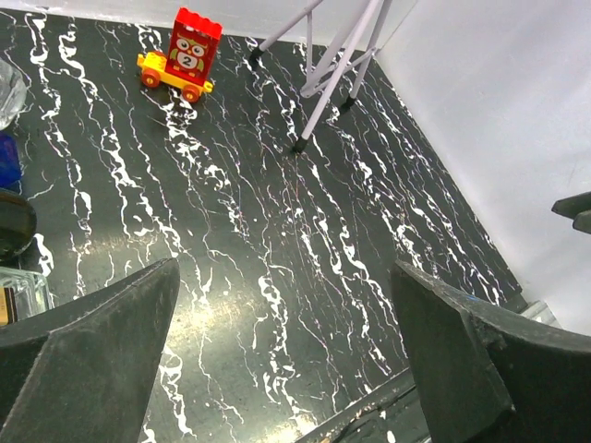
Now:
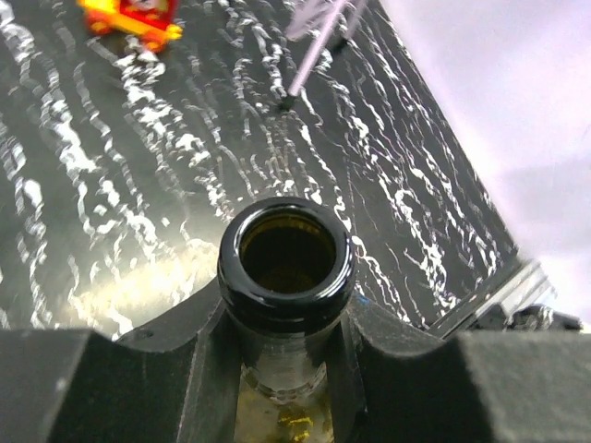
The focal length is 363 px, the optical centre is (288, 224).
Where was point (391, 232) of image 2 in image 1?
[393, 260]
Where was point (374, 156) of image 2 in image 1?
[377, 194]
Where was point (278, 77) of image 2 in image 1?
[292, 125]
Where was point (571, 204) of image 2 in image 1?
[567, 243]
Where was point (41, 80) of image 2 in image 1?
[99, 119]
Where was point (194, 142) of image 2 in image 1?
[218, 172]
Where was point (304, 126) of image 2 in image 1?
[314, 166]
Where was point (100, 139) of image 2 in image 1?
[143, 163]
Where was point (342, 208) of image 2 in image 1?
[346, 235]
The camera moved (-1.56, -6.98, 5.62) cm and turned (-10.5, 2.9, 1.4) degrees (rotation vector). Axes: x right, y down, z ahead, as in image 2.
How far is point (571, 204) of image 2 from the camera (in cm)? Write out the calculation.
Match in image 1: (567, 243)
Lens distortion: small
Without the rotation = (567, 243) rotated by (10.5, -2.9, -1.4) degrees = (541, 170)
Shift in y = 170 - 204 = -34 px
Pixels from centre = 170 - 224 = -54 px
Depth = (focal length * move down - pixels from centre * move ahead) / shift = (363 * (-6.98) - (-54) * 5.62) / (-34) = (-2533.74 - (-303.48)) / (-34) = -2230.26 / (-34) = 65.6 cm
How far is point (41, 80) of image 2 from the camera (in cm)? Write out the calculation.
Match in image 1: (99, 119)
Lens distortion: small
Without the rotation = (99, 119) rotated by (10.5, -2.9, -1.4) degrees = (56, 43)
Shift in y = 43 - 80 = -37 px
Pixels from centre = 43 - 224 = -181 px
Depth = (focal length * move down - pixels from centre * move ahead) / shift = (363 * (-6.98) - (-181) * 5.62) / (-37) = (-2533.74 - (-1017.22)) / (-37) = -1516.52 / (-37) = 41.0 cm
